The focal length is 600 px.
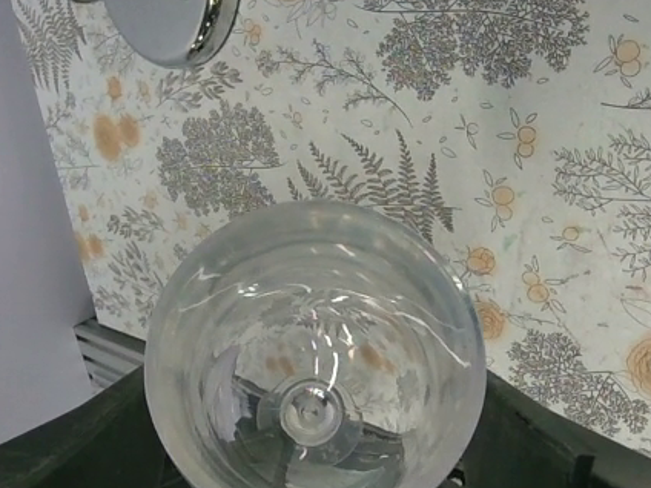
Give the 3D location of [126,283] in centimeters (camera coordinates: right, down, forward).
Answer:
(-21.9, 4.3, 65.7)

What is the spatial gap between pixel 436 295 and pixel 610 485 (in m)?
0.052

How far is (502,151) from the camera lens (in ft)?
1.121

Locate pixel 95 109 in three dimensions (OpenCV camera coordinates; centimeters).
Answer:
(-22.1, -12.8, 58.4)

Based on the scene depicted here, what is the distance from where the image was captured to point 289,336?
0.117 meters

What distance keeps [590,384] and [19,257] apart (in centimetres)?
64.6

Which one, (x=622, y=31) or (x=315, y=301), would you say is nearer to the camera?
(x=315, y=301)

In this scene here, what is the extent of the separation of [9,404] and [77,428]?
0.747 m

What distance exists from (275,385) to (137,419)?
1.10 inches

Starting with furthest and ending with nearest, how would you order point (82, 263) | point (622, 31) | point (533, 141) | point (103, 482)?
1. point (82, 263)
2. point (533, 141)
3. point (622, 31)
4. point (103, 482)

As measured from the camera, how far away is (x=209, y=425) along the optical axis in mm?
115

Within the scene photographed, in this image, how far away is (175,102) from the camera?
1.657ft

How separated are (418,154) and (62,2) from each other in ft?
1.282

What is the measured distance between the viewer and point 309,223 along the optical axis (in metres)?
0.114

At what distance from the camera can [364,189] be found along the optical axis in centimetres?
41.0

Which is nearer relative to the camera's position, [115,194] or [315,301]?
[315,301]

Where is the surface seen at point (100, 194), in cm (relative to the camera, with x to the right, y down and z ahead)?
(-23.6, -5.2, 63.2)

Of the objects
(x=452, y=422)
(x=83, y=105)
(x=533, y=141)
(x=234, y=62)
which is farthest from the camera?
(x=83, y=105)

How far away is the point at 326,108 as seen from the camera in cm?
40.9

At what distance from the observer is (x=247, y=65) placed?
44.3 centimetres

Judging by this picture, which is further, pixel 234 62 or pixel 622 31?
pixel 234 62

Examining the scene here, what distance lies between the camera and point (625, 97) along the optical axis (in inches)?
11.60

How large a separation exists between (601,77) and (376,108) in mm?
133
